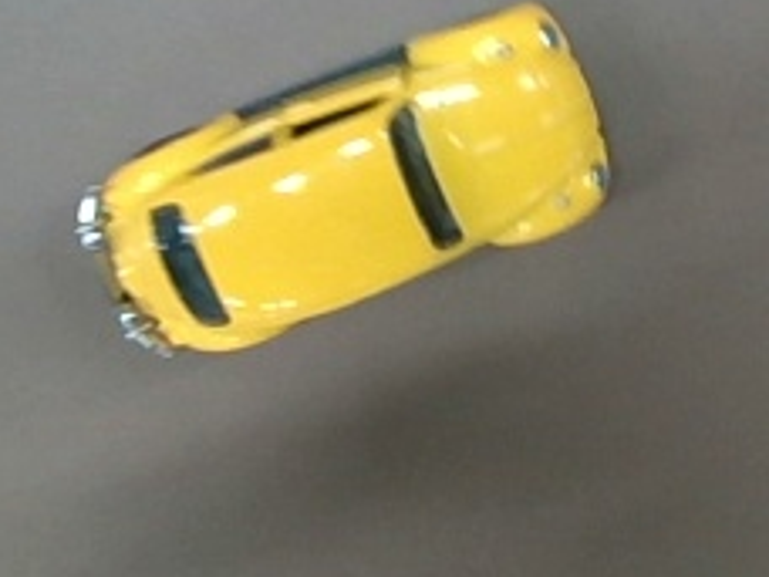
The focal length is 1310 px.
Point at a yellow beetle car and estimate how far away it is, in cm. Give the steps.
Position in the image: (453, 143)
Opposite edges: (110, 273), (592, 98)
Span in the image = sqrt((592 - 110)**2 + (273 - 98)**2) = 513 px
Physical span ~ 10.5 cm
Depth = focal length * physical span / span in the image = 1310 * 10.5 / 513 = 26.8 cm
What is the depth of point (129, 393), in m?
0.29
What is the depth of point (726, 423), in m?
0.30
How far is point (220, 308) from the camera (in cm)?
25.8
